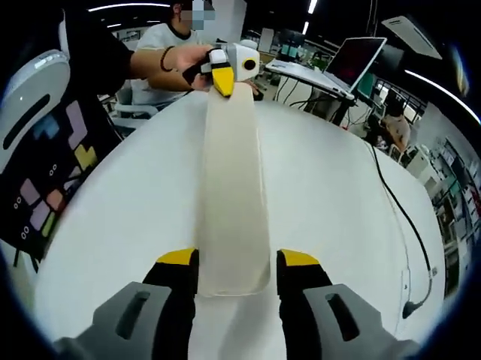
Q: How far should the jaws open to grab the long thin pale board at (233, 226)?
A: I'd say 5.5 cm.
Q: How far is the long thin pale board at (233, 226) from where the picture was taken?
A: Somewhere near 12.2 cm.
